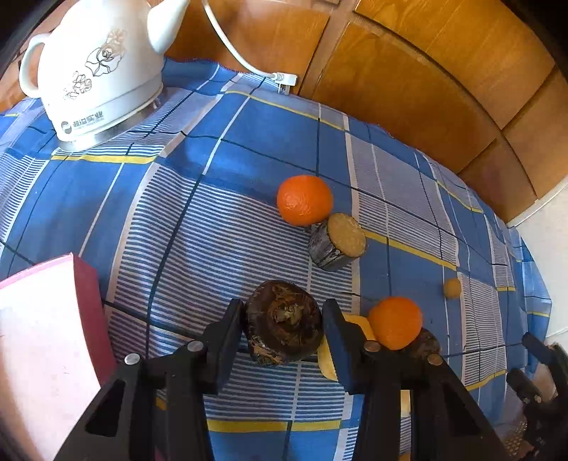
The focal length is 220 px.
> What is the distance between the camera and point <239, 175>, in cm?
About 16.3cm
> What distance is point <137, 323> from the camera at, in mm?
About 95mm
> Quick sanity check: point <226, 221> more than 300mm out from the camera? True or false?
False
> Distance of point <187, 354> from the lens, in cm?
About 6.8cm
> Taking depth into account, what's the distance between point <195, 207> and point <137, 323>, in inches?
About 3.3in
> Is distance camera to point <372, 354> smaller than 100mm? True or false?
True
